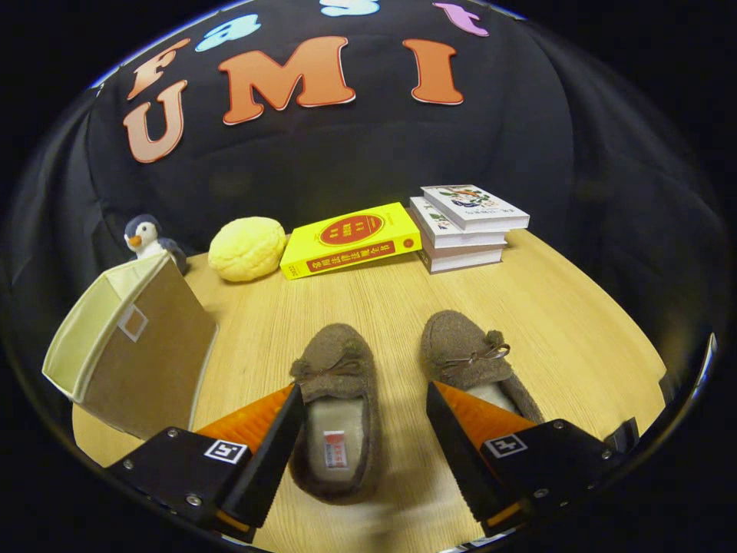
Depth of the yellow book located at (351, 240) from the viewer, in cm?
45.5
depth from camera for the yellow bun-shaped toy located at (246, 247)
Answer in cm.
41.9
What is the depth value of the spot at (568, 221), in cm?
70.7
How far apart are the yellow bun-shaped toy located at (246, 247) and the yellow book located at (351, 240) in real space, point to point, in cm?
19.5
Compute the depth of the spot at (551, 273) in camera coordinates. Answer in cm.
39.7
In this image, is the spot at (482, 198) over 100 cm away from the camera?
nope
